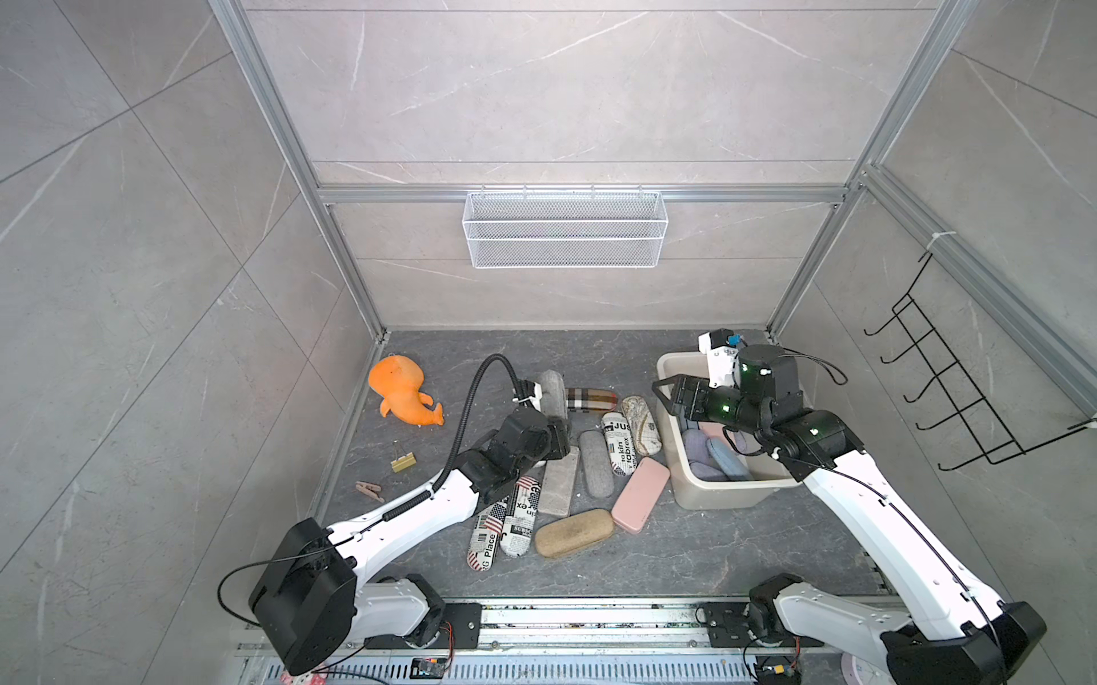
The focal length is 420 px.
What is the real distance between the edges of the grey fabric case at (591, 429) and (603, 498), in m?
0.158
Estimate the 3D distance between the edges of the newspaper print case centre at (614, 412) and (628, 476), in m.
0.154
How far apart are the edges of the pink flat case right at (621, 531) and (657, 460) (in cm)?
17.4
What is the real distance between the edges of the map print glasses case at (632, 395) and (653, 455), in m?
0.158
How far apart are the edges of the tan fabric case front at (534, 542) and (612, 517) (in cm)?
16.4
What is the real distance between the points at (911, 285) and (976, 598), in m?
0.598
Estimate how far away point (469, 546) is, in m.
0.826
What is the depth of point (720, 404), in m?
0.613
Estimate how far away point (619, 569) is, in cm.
81.7
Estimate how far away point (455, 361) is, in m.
1.158
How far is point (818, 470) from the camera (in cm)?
47.7
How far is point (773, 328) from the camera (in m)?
1.255
